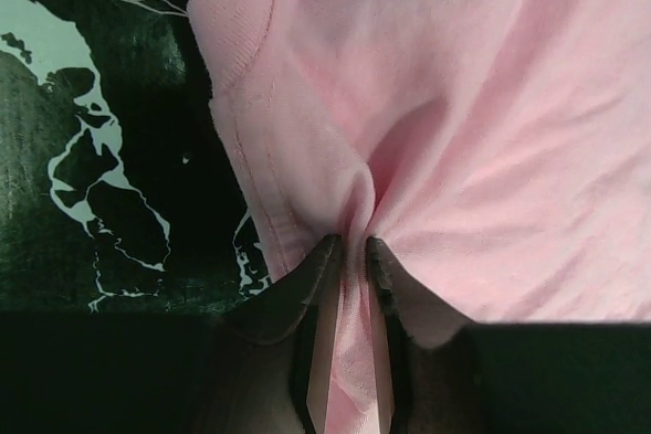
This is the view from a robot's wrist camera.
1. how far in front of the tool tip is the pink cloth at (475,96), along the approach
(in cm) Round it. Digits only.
5
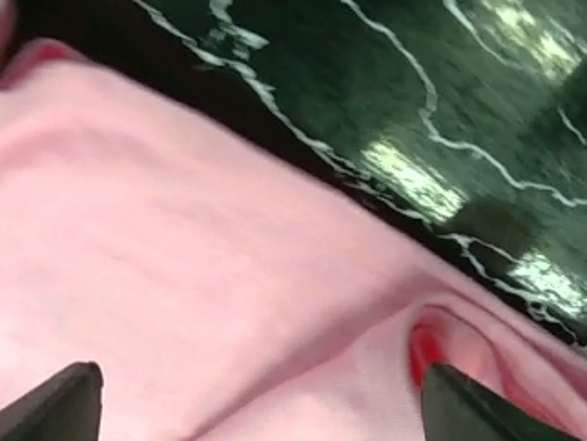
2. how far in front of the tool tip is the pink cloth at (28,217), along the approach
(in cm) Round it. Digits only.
10
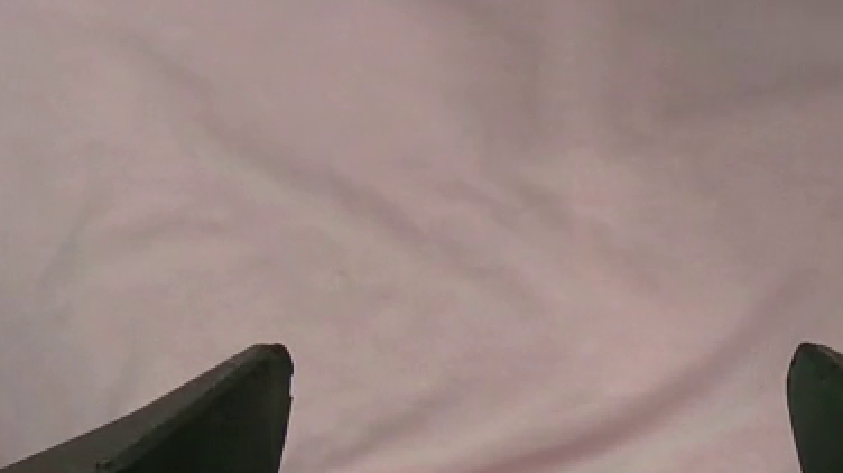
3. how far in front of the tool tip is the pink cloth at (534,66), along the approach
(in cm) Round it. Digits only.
10
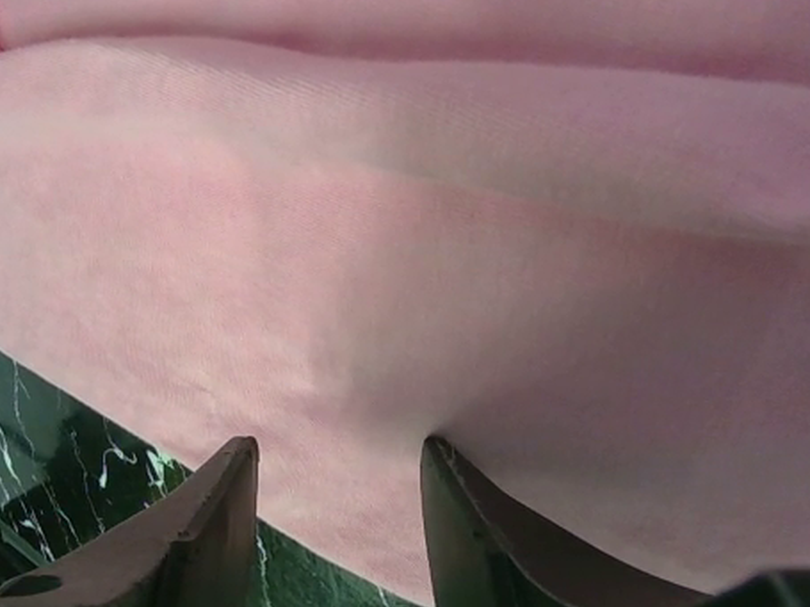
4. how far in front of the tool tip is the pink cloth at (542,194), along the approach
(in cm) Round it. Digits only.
1
